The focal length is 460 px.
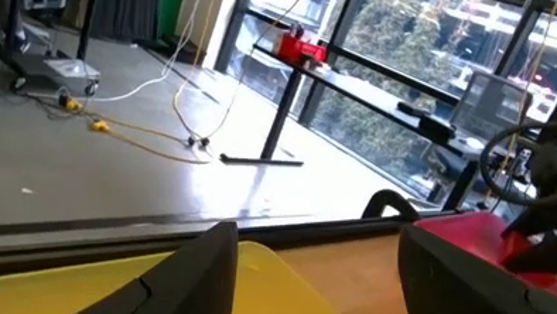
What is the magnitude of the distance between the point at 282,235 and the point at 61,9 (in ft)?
11.435

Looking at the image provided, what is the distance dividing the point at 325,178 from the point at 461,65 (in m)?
1.338

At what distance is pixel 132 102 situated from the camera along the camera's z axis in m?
3.394

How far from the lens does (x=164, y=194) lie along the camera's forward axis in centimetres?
232.2

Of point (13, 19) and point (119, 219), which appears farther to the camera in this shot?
point (13, 19)

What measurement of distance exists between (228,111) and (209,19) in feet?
4.690

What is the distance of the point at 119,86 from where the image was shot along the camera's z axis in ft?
11.920

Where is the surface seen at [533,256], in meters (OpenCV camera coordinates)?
(0.264, 0.103, 0.471)

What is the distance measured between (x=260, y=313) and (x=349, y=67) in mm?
3889

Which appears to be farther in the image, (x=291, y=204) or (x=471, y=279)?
(x=291, y=204)

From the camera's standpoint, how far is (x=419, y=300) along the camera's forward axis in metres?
0.093

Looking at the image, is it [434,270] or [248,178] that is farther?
[248,178]

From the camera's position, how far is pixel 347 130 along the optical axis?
3.977m

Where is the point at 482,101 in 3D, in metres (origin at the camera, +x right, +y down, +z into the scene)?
(1.332, -0.364, 2.991)

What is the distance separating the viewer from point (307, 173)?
11.000 ft

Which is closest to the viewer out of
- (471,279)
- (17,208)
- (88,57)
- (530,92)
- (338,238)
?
(471,279)

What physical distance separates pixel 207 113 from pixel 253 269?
3.494 meters

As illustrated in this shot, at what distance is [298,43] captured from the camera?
8.834ft

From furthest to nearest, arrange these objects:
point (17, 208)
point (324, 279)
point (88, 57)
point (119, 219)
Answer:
point (88, 57) > point (119, 219) > point (17, 208) > point (324, 279)

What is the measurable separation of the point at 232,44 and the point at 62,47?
1881 mm

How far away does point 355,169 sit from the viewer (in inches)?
151.15

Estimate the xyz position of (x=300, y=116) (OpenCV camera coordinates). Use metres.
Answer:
(0.206, -0.380, 4.355)

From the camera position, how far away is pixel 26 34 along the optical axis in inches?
126.47
